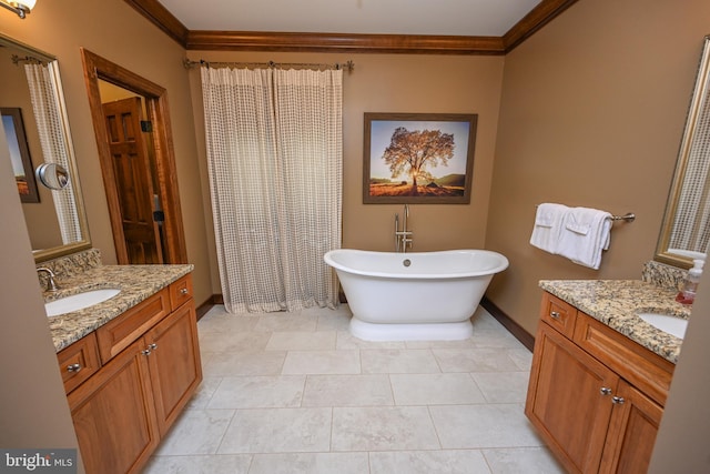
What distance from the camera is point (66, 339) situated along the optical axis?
91cm

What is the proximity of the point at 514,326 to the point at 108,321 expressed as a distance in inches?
112

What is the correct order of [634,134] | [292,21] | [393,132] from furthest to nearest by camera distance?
[393,132] → [292,21] → [634,134]

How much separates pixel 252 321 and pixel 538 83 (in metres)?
3.26

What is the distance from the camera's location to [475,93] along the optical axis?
2.86 m

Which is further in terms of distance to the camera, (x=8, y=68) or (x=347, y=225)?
(x=347, y=225)

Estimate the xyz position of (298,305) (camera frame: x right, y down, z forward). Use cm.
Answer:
(-60, 74, 310)

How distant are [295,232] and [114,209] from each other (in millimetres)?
1446

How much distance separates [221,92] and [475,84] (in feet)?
7.96

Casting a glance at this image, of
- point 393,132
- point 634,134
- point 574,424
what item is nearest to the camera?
point 574,424

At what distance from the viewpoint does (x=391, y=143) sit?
2918mm

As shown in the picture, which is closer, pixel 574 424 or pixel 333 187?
pixel 574 424

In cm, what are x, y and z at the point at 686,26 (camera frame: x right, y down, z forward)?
(150, -95, 131)

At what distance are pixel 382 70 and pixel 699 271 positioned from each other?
2627mm

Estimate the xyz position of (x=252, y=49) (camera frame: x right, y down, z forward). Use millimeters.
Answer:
(-950, -1735, 2674)

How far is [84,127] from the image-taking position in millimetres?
1636

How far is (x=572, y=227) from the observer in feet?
5.91

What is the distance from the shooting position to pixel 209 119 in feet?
8.80

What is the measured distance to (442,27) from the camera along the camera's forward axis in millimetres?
2502

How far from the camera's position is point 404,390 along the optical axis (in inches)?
75.8

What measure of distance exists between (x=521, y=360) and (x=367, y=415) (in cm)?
134

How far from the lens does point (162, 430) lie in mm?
1421

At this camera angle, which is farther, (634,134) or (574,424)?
(634,134)
